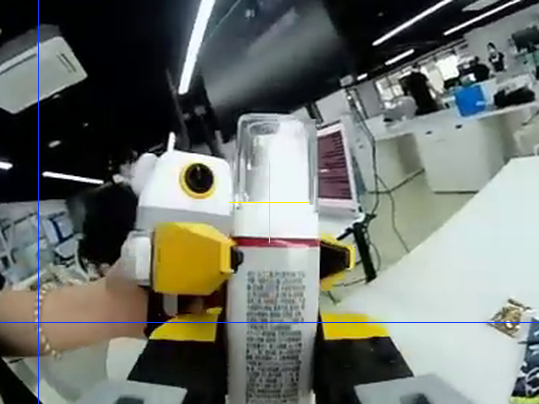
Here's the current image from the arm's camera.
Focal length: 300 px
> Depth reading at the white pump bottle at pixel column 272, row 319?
9.0 cm.
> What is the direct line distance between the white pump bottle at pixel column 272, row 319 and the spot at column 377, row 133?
381.9 cm.
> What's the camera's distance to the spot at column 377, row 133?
355.3 cm.
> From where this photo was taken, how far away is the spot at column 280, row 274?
9.1 cm.
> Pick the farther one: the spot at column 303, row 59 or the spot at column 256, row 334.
The spot at column 303, row 59.
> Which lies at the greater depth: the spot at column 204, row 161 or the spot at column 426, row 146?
The spot at column 426, row 146.
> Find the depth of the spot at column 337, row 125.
69.7 cm.
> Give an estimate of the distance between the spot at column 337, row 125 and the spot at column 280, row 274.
65.9 cm.
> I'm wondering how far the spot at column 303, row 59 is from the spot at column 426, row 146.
261.1 cm.
